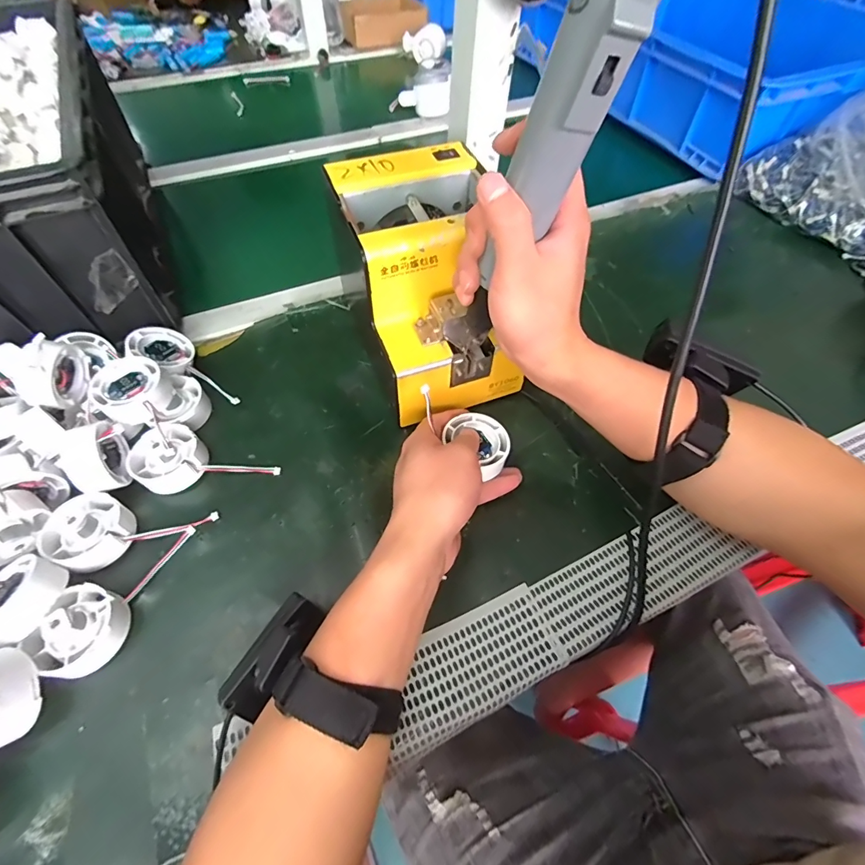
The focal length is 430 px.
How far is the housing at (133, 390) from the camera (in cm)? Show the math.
Edge pixels: (89, 390), (175, 390)
True span ≈ 7.3 cm
Span in the image = 175 − 89 = 86 px
Depth = focal length × true span / span in the image = 430 × 7.3 / 86 = 36.5 cm
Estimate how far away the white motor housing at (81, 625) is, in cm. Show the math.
Edge pixels: (114, 592), (41, 677)
True span ≈ 7.4 cm
Span in the image = √((114 − 41)² + (677 − 592)²) = 112 px
Depth = focal length × true span / span in the image = 430 × 7.4 / 112 = 28.4 cm
